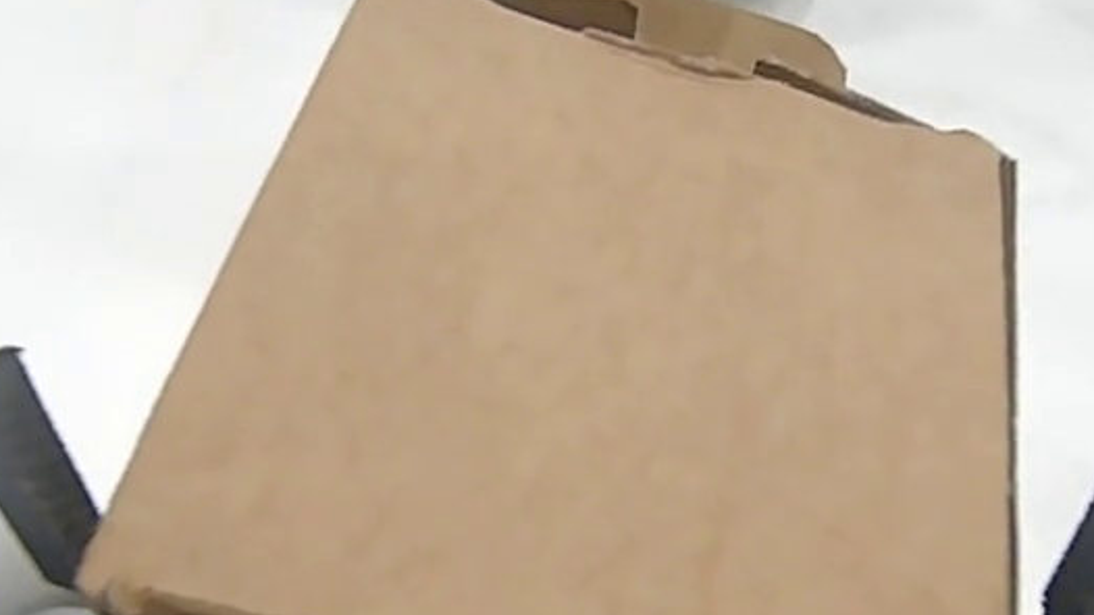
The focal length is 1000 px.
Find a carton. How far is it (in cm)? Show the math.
Position in the image: (606, 439)
Edge pixels: (199, 316), (1016, 504)
Size in pixels = √((1016 - 199)² + (504 - 316)²) = 838 px
True size ≈ 7.8 cm
Depth = focal length · true size / size in pixels = 1000 · 7.8 / 838 = 9.3 cm
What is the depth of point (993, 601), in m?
0.088
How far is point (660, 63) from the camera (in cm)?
11.6
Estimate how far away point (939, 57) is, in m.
0.256
